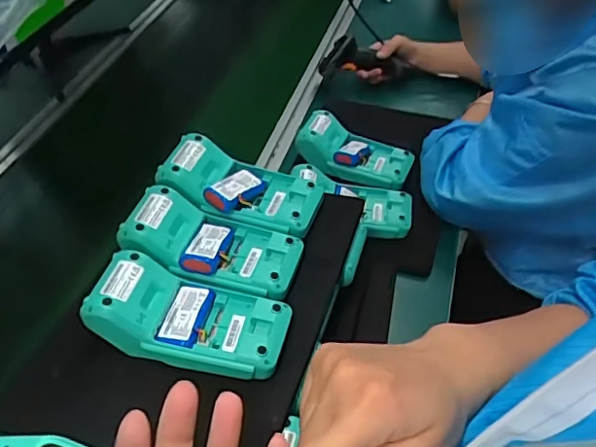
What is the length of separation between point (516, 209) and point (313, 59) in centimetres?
67.3

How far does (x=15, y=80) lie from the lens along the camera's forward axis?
1.02 m

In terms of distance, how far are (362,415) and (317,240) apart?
38.0cm

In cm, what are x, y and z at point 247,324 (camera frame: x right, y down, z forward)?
(-4.6, 9.2, 50.5)

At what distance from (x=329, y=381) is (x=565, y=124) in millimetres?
452

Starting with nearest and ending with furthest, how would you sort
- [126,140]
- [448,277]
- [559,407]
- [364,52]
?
[559,407], [448,277], [364,52], [126,140]

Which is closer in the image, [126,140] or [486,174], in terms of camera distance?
[486,174]

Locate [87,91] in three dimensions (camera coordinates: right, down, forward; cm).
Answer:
(-42.9, -26.8, 114.5)

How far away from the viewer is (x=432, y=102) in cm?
95.2

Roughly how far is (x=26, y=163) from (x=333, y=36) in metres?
0.65

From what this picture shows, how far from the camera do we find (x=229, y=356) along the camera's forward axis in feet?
1.59

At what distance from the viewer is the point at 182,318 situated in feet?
1.67

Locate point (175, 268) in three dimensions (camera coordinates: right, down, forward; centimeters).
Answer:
(-12.0, 4.4, 54.7)

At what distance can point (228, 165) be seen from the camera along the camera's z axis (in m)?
0.64

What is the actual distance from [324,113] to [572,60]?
366mm

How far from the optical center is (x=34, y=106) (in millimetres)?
1025

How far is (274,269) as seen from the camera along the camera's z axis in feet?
1.78

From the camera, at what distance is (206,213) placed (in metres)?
0.59

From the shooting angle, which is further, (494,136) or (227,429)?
(494,136)

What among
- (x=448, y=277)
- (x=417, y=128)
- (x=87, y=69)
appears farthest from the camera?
(x=87, y=69)

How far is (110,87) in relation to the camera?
3.886ft

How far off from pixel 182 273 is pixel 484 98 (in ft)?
1.82

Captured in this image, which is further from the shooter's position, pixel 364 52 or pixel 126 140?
pixel 126 140
